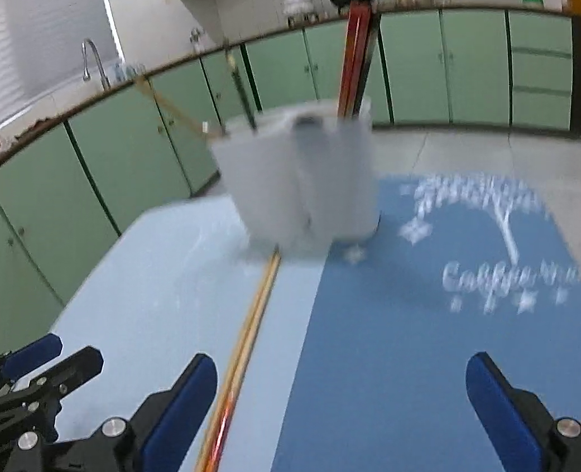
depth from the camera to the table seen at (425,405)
~6.9 in.
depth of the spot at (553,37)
~46.1 in.
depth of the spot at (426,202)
~13.8 in.
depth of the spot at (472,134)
~68.0 in.
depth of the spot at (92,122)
~51.4 in.
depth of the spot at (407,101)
~73.4 in.
